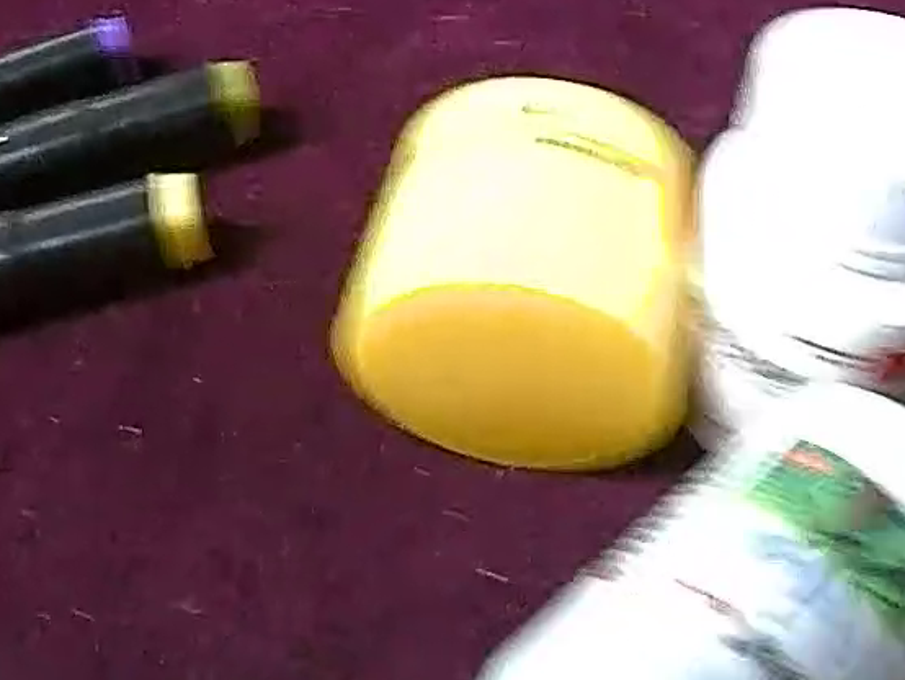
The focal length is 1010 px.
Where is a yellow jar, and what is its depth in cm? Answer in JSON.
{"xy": [523, 277], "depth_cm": 10.5}
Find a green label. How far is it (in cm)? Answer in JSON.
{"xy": [851, 535], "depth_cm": 9.0}
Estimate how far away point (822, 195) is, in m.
0.09
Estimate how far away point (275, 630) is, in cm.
12.1
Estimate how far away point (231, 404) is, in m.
0.14
